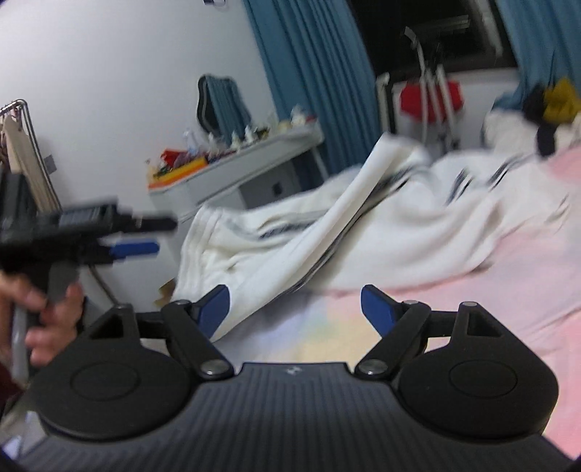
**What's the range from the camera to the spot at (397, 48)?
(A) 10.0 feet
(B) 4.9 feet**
B

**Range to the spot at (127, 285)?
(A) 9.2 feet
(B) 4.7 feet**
B

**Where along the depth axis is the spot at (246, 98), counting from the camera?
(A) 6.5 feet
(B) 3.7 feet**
A

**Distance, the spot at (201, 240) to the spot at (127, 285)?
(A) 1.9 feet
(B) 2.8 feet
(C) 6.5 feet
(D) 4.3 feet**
D

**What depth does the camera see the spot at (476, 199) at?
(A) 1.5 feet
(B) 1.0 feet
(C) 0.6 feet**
B

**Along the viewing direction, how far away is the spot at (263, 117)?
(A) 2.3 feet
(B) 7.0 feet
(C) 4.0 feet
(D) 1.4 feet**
B

